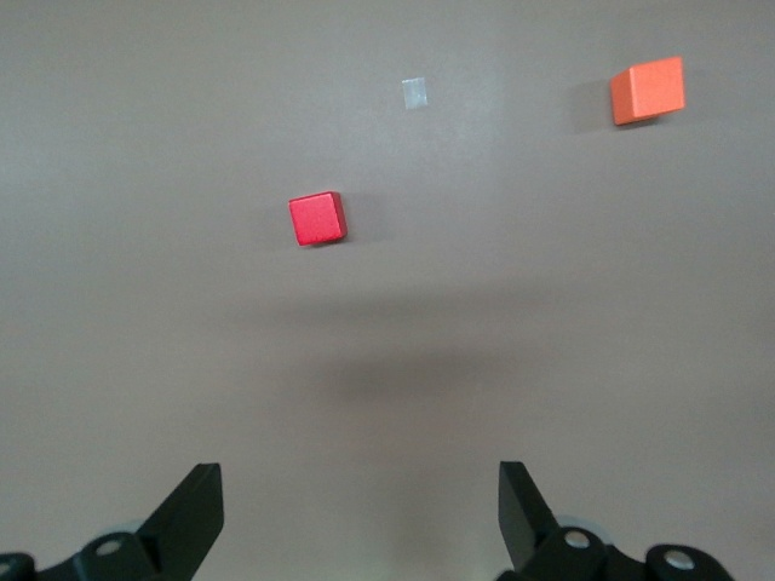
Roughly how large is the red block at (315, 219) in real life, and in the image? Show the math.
Actual size ~ 5.3 cm
Edges: (294, 224), (343, 213)
Size in pixels = sqrt((343 - 294)**2 + (224 - 213)**2) = 50 px
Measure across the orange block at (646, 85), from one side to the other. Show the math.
Actual size ~ 5.2 cm
Edges: (642, 63), (653, 116)
Size in pixels = sqrt((653 - 642)**2 + (116 - 63)**2) = 54 px
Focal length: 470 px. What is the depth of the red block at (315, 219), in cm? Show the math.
Depth = focal length * actual size / size in pixels = 470 * 5.3 / 50 = 49.8 cm
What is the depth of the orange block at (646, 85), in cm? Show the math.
Depth = focal length * actual size / size in pixels = 470 * 5.2 / 54 = 45.3 cm
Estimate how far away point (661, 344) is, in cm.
55.1
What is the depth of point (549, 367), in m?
0.562
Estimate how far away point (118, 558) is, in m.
0.100
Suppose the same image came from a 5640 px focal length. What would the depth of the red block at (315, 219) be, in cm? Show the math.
Depth = focal length * actual size / size in pixels = 5640 * 5.3 / 50 = 597.8 cm
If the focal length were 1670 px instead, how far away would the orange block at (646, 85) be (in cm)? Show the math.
Depth = focal length * actual size / size in pixels = 1670 * 5.2 / 54 = 160.8 cm
